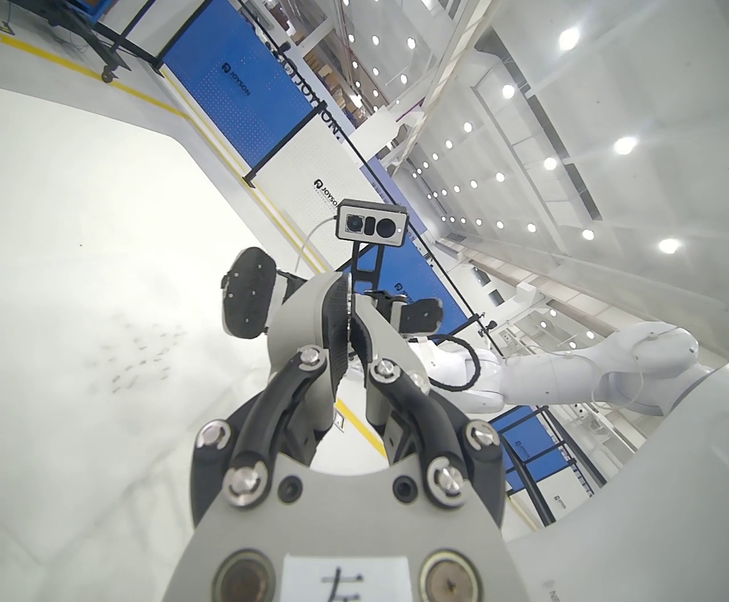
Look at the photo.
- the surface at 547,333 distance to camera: 244 in
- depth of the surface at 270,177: 118 in
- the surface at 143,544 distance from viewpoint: 7 in
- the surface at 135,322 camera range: 11 in
